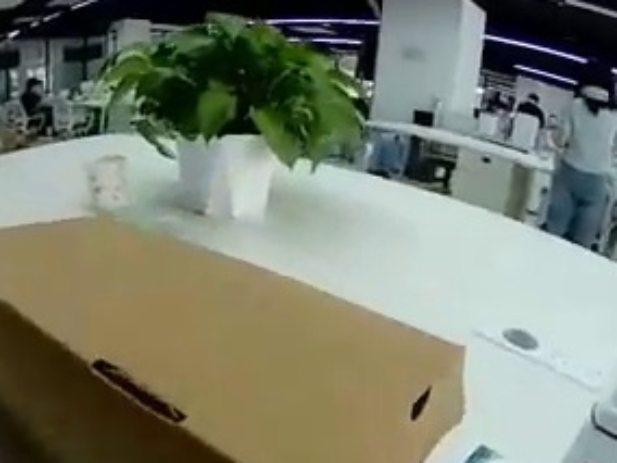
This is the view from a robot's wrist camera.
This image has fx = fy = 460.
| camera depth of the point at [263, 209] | 731 millimetres |
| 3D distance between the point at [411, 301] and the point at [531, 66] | 6702 millimetres |
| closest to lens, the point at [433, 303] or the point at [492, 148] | the point at [433, 303] |
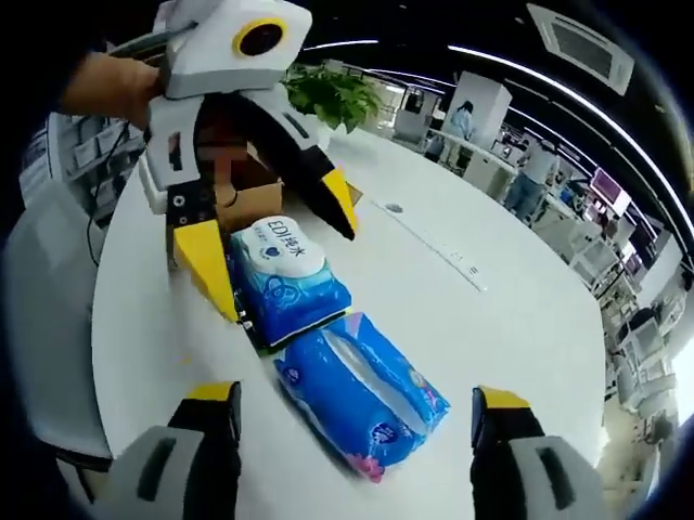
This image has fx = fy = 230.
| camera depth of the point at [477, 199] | 699 millimetres |
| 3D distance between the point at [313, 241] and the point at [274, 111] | 240 millimetres |
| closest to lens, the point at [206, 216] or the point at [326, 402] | the point at [206, 216] |
